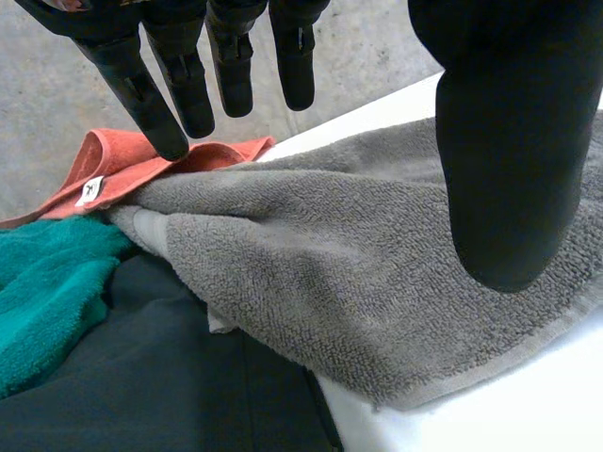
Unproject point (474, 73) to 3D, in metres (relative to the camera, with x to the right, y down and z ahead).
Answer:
(0.031, -0.028, 0.065)

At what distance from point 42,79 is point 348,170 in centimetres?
47.4

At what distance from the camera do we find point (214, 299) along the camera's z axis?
232 millimetres

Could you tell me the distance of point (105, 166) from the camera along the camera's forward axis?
415mm

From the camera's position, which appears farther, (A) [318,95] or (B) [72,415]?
(A) [318,95]

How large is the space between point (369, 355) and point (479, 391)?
5.3 centimetres

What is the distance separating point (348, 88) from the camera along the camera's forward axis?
695mm

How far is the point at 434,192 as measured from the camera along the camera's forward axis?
0.23 metres

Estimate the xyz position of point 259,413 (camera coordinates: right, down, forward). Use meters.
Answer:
(-0.021, 0.091, 0.181)

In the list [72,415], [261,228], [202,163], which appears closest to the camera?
[72,415]

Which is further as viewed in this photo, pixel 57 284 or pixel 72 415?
pixel 57 284

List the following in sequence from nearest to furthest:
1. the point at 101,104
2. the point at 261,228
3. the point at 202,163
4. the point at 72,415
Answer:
the point at 72,415 < the point at 261,228 < the point at 202,163 < the point at 101,104

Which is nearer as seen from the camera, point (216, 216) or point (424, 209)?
point (424, 209)

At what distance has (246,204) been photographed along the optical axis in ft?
1.00

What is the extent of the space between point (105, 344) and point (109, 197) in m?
0.15

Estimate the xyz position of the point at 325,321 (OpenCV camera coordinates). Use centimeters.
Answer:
(1.2, 5.0, 19.9)

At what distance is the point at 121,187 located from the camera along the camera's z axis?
0.36 m

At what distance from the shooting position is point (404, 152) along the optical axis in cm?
38.1

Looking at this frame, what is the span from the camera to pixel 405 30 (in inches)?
27.07

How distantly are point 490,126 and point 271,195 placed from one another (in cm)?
23.1

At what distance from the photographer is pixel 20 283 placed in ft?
0.92

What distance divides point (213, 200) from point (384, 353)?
202mm

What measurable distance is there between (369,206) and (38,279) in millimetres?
258
